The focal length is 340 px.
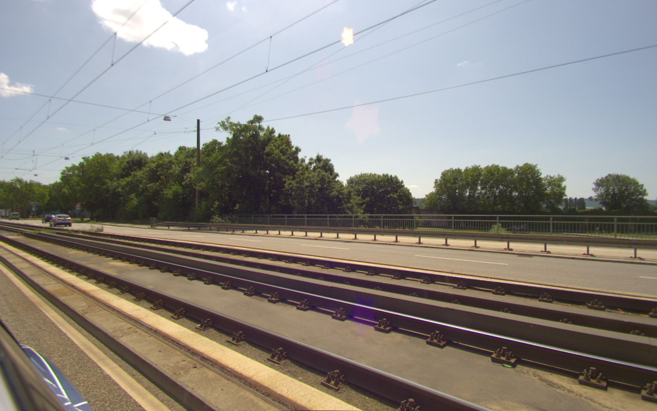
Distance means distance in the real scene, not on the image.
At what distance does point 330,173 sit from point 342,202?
5.90 meters

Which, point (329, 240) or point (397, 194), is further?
point (397, 194)

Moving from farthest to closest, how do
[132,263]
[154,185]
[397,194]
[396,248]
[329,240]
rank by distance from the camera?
[397,194], [154,185], [329,240], [396,248], [132,263]

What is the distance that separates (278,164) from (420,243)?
19321 millimetres

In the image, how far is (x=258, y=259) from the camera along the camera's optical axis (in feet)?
36.3

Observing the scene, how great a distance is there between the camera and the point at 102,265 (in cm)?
1001

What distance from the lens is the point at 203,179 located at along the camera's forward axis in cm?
3923

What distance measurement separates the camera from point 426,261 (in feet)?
36.2

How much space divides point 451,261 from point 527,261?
2685 millimetres

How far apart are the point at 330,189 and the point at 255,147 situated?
856cm

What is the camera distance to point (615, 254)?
41.6ft

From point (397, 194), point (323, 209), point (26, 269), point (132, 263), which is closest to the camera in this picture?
point (26, 269)

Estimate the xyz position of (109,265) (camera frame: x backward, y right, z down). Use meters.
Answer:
(-10.04, -6.28, 1.75)

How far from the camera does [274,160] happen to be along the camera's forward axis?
114 feet

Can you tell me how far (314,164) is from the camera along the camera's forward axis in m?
37.5

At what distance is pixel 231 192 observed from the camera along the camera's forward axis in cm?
4258

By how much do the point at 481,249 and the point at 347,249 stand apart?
5751 millimetres

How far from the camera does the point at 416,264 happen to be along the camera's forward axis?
33.5ft

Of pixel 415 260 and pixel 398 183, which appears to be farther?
pixel 398 183

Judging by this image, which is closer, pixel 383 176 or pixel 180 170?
pixel 180 170

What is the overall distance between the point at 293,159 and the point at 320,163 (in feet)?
11.4

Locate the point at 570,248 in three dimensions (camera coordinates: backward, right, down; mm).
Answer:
(-14580, 10539, 1844)

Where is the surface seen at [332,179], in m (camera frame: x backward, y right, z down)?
(-32.15, 0.80, -2.25)
